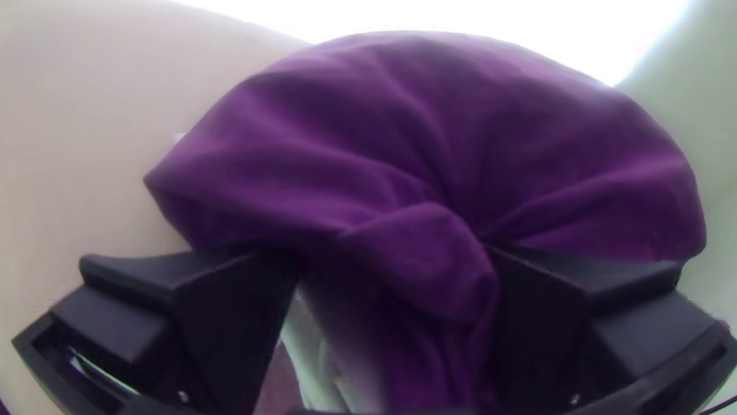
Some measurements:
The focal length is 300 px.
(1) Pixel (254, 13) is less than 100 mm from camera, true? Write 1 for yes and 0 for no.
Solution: 0
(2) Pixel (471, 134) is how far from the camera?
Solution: 80 mm
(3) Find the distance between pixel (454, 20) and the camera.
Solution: 439 mm
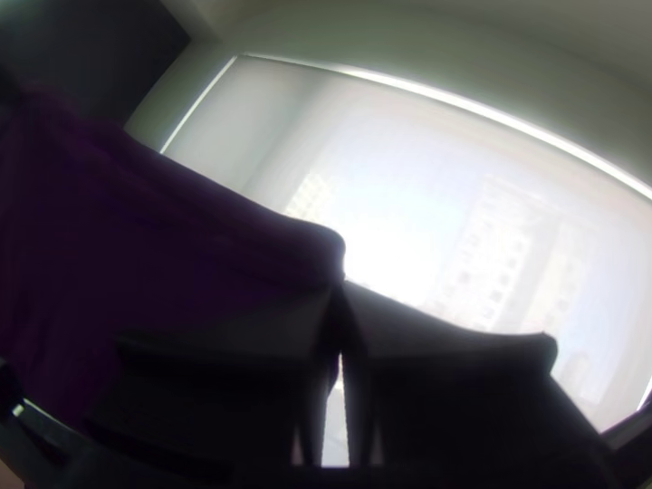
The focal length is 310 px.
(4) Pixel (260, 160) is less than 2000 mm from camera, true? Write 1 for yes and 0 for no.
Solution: 1
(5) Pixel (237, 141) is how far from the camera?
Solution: 1031 mm
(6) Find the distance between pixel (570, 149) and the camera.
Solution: 630 mm
